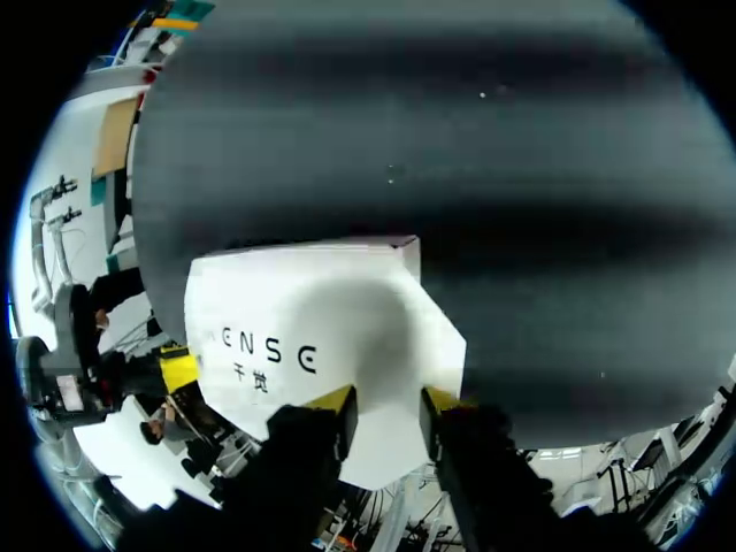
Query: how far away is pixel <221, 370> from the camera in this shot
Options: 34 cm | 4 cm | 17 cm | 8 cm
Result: 17 cm
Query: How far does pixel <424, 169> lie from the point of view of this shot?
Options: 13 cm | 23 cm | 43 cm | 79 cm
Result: 13 cm
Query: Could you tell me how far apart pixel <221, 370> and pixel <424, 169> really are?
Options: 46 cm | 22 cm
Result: 22 cm
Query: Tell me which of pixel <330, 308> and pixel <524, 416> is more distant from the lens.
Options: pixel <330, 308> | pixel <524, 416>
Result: pixel <524, 416>
